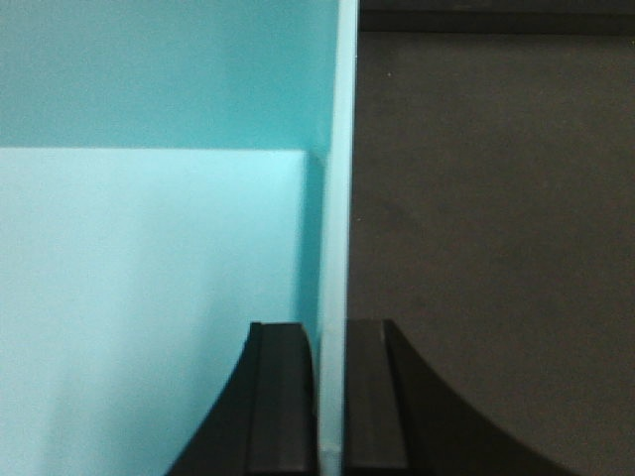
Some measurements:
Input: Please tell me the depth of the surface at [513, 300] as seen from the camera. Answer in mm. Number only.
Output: 531
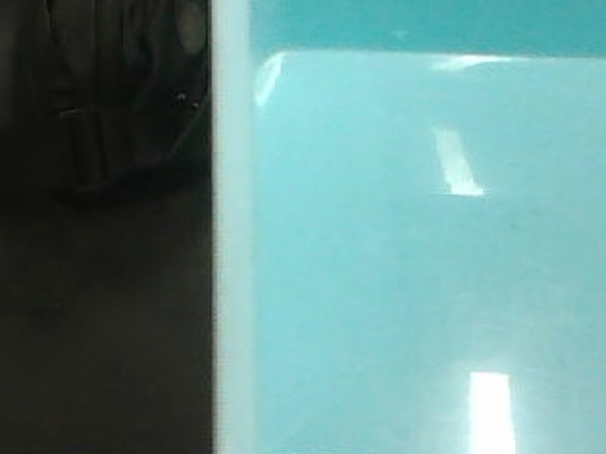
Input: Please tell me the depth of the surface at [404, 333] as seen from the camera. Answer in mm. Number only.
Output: 199
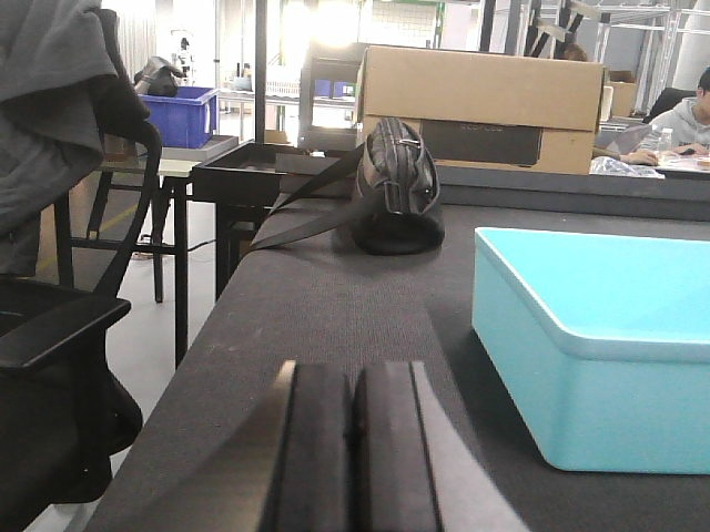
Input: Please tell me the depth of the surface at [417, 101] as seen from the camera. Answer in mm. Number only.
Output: 1074
